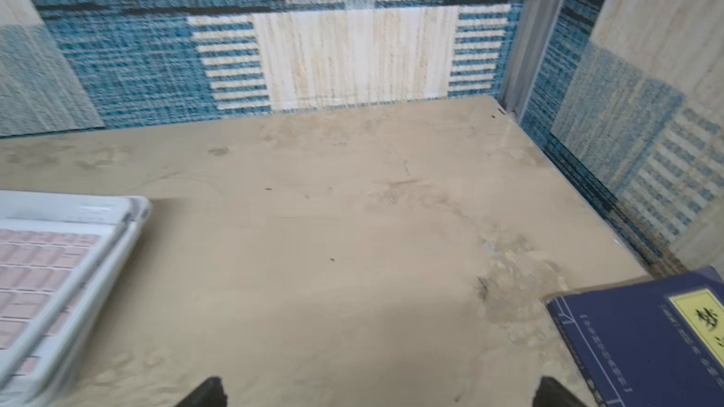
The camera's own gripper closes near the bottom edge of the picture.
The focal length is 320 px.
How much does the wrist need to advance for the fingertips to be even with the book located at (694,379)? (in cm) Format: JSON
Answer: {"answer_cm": 7.9}
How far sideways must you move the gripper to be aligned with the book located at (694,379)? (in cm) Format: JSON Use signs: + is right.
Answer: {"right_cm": 20.3}
